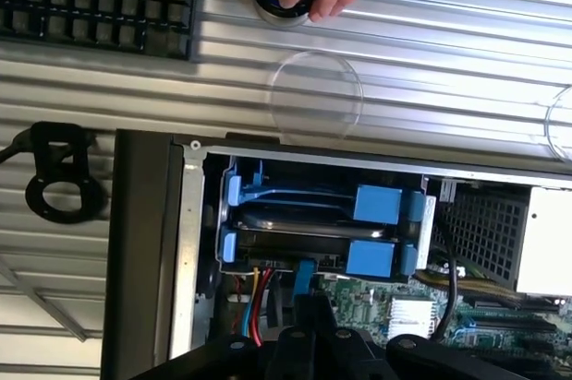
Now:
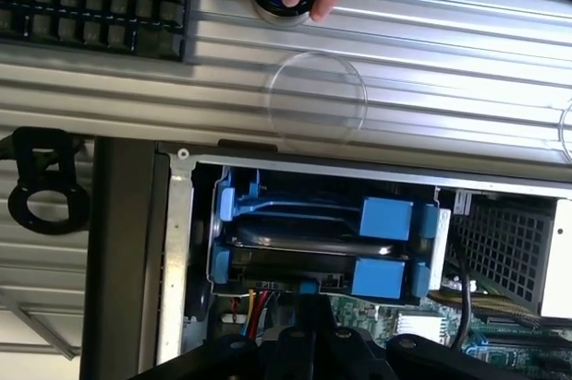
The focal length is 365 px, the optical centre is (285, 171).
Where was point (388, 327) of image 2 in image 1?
[382, 311]
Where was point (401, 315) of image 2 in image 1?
[394, 300]
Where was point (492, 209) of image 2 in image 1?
[477, 198]
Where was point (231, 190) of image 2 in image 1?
[238, 178]
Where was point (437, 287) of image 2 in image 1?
[424, 266]
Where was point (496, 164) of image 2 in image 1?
[485, 158]
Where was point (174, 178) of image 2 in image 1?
[187, 167]
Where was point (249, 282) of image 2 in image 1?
[254, 261]
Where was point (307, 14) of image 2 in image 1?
[306, 15]
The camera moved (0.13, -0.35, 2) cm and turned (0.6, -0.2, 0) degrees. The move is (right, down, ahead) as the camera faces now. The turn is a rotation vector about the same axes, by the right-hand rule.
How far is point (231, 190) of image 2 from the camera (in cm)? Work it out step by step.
In image 1: (238, 178)
Lens distortion: small
With the camera's turn undone = (238, 178) rotated by (-0.6, 0.2, 0) degrees = (239, 182)
Shift in x = 239 − 231 = 8 px, too small to triangulate
Depth by eye ≈ 17.8 cm
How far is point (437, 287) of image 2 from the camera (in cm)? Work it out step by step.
In image 1: (424, 266)
Lens distortion: small
With the camera's turn undone = (424, 266) rotated by (-0.6, 0.2, 0) degrees = (426, 270)
Shift in y = 270 − 287 = -17 px
Pixels from centre = 270 − 171 = 99 px
Depth = (focal length × move down − pixels from centre × move ahead) ÷ shift = (365 × (-0.35) − 99 × 2) ÷ (-17) = (-127.75 − 198) ÷ (-17) = -325.75 ÷ (-17) = 19.2 cm
